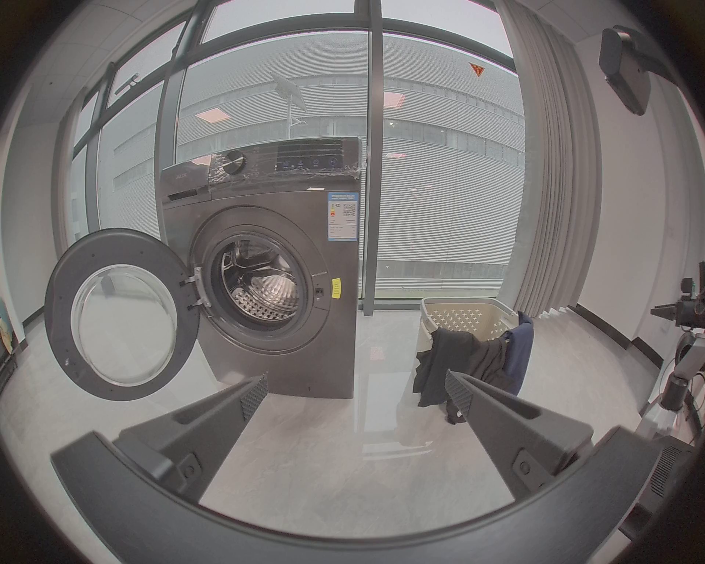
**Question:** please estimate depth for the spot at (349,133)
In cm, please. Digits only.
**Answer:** 95.0

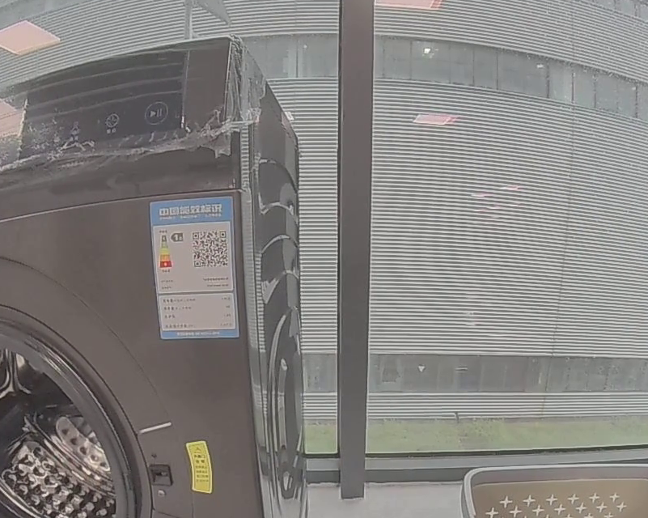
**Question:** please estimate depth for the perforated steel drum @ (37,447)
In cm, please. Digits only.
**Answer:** 60.5

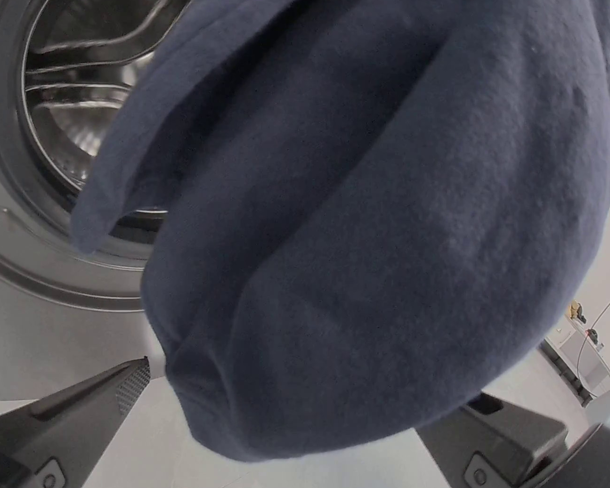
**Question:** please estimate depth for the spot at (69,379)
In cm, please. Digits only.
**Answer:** 21.9

